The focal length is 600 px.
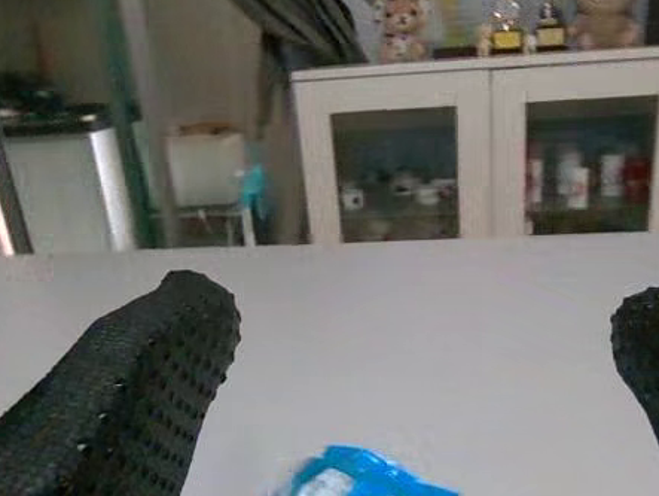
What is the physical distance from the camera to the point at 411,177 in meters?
1.140

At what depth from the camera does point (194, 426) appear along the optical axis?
87 mm

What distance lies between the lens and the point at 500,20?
4.139ft

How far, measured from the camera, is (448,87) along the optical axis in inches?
41.88

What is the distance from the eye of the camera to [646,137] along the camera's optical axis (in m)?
1.028

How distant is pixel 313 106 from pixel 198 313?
3.472 ft

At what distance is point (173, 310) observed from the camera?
88 mm

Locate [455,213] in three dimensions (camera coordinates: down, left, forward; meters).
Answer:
(-0.065, -0.244, 1.150)

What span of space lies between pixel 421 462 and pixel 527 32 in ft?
3.892

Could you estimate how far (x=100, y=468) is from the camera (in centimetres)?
6.5

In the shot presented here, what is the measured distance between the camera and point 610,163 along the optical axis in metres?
1.066

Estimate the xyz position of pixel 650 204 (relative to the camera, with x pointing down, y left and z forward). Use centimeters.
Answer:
(-7.9, -58.9, 105.6)

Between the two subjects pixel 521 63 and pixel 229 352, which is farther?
pixel 521 63

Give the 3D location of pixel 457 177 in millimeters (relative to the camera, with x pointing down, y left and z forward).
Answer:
(-131, -240, 1118)

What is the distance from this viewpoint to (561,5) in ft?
4.106
